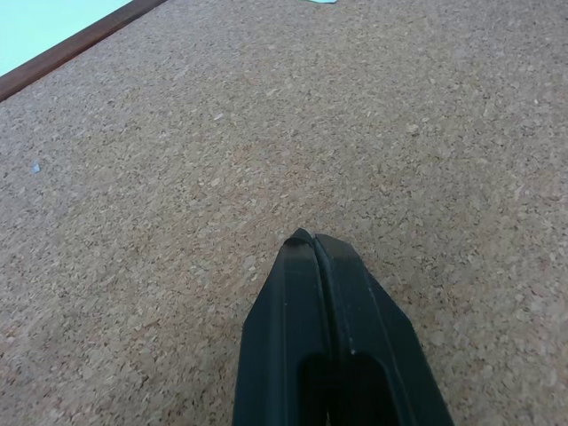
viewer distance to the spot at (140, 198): 12.6 cm.
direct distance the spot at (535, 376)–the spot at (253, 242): 8.0 cm.
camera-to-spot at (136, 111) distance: 15.6 cm.
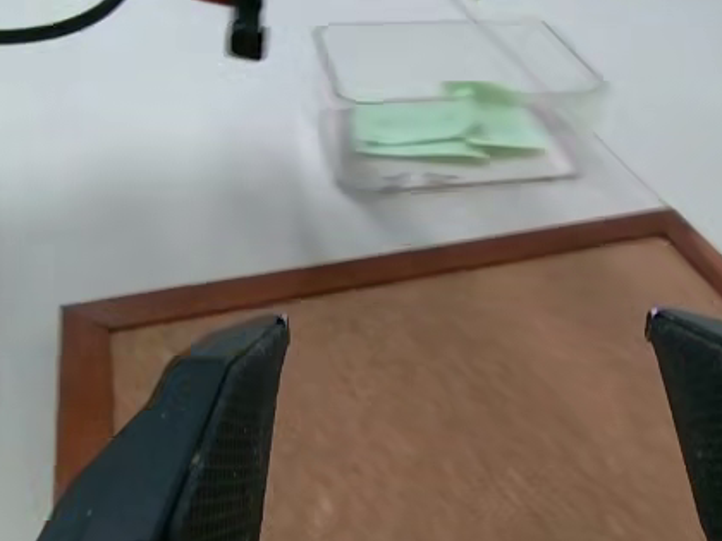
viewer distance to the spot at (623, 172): 39.1 cm.
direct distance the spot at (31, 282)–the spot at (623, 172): 31.7 cm.
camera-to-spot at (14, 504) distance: 22.2 cm.
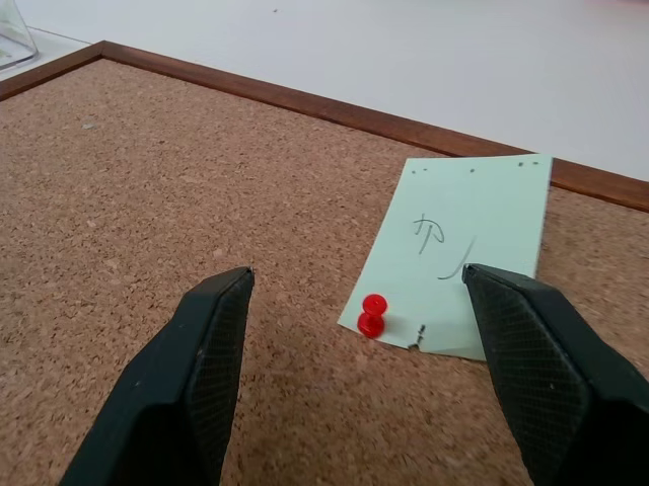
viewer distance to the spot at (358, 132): 19.2 cm.
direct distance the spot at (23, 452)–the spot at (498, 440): 11.4 cm.
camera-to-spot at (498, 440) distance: 9.5 cm.
